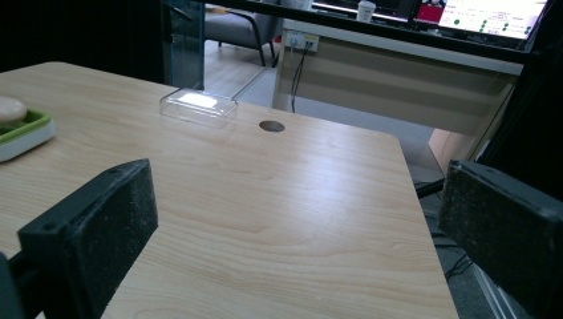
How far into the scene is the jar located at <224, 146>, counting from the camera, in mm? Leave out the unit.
no jar in view
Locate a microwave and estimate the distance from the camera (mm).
no microwave visible
